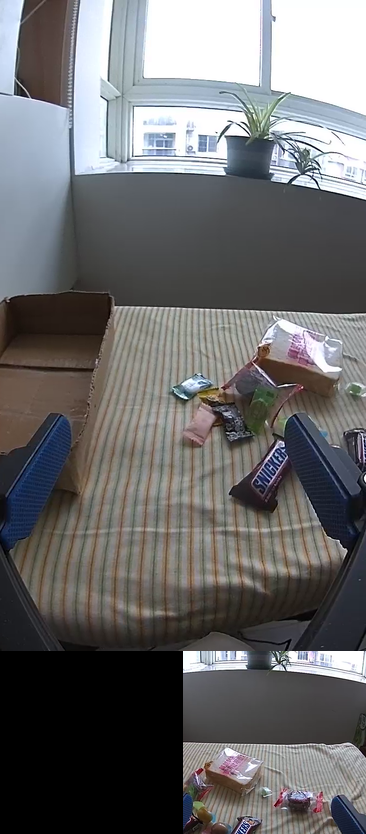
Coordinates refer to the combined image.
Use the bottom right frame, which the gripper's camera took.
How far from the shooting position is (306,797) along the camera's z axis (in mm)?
282

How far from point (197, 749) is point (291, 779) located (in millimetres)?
274

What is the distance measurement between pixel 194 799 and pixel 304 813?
20.3cm

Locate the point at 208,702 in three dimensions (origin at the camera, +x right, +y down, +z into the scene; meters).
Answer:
(-0.340, -0.214, 0.812)

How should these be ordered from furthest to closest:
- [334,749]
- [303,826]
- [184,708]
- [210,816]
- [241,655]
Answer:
[241,655]
[184,708]
[334,749]
[303,826]
[210,816]

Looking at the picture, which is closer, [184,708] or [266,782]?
[266,782]

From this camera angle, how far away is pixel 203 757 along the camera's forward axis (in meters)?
0.409

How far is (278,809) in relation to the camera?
286 mm

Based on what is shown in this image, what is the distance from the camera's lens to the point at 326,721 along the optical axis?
911 millimetres

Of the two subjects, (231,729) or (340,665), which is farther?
(340,665)

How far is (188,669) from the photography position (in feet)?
3.043

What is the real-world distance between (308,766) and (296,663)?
4.300 feet

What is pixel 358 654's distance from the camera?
4.636 ft

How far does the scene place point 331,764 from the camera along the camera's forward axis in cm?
41.9

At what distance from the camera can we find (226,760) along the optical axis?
34.4cm

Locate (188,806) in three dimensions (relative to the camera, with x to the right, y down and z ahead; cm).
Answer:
(-5.5, 4.2, 9.3)

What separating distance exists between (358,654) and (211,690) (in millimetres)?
1514
